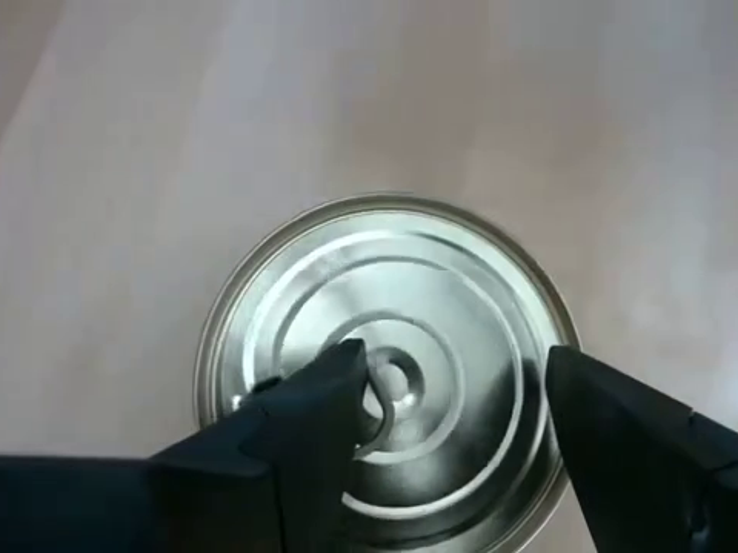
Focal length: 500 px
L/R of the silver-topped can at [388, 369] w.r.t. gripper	left
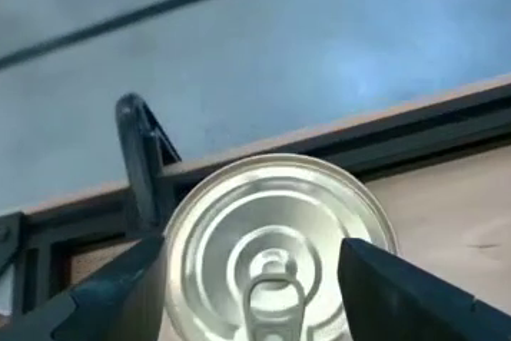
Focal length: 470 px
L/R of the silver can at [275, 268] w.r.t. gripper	right
